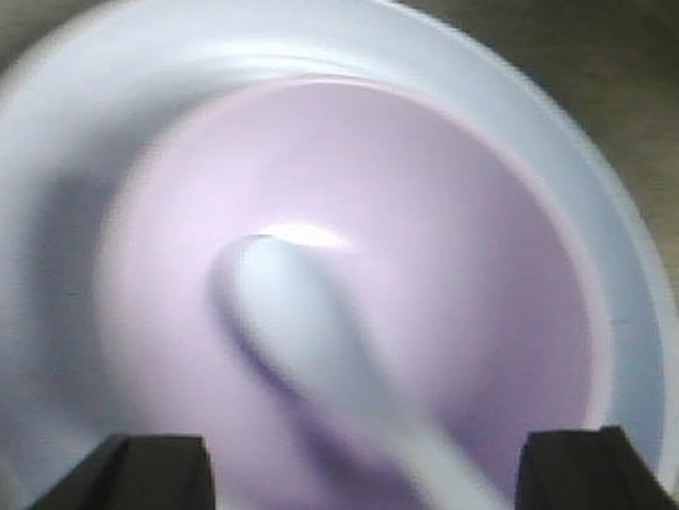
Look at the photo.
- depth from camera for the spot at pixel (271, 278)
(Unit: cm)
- 26.9cm
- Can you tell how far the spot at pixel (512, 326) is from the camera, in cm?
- 25.1cm
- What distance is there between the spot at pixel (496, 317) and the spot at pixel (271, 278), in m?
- 0.069m
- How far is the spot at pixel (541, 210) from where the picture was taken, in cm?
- 24.5cm
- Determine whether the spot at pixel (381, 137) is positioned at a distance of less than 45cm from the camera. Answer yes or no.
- yes
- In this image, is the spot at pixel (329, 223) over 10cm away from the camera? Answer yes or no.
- yes
